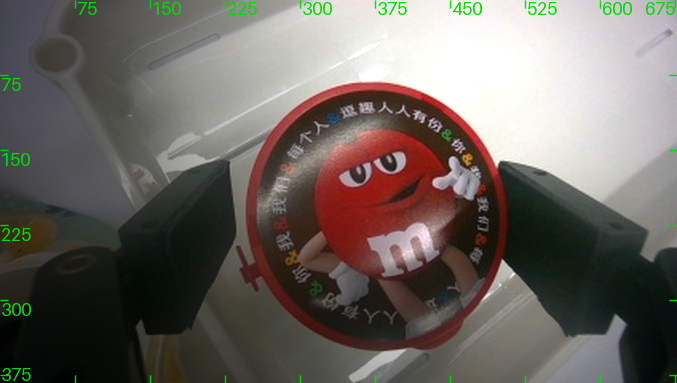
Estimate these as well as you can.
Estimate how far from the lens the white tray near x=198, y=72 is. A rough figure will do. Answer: ~0.16 m
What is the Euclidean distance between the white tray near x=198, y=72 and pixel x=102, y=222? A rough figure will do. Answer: ~0.08 m
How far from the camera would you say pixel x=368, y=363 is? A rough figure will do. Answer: ~0.15 m
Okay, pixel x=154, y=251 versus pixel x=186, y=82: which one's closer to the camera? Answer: pixel x=154, y=251
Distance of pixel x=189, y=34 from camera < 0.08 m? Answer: no
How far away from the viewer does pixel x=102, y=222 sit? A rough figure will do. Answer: ~0.14 m
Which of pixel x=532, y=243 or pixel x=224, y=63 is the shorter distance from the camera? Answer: pixel x=532, y=243
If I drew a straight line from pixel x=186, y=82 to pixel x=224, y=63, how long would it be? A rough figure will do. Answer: ~0.02 m
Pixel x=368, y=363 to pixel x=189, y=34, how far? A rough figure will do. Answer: ~0.17 m
